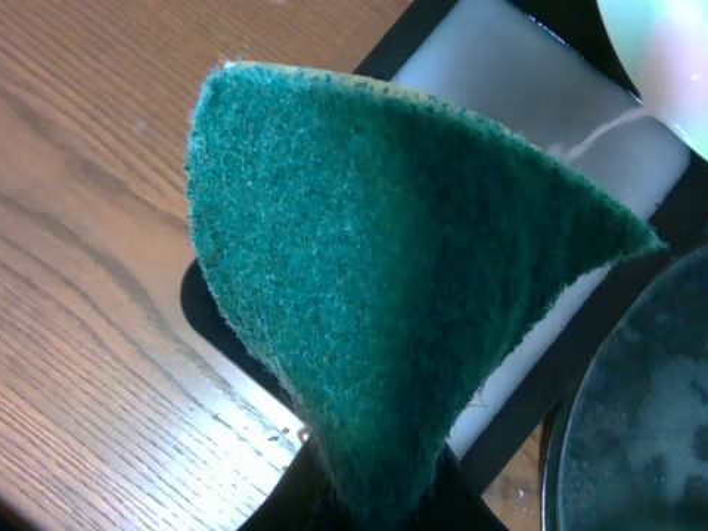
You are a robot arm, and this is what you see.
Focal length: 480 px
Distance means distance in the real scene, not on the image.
Question: What distance is there between the point at x=211, y=500 and the point at x=260, y=401? Tell me briefly.
Answer: It's about 6.3 centimeters.

Question: What's the range from the camera to the point at x=537, y=378? Tell me briefly.
Answer: Roughly 26.0 centimeters.

Question: Looking at this photo, what's the depth of the point at x=101, y=65? Tell me briefly.
Answer: About 29.9 centimeters from the camera.

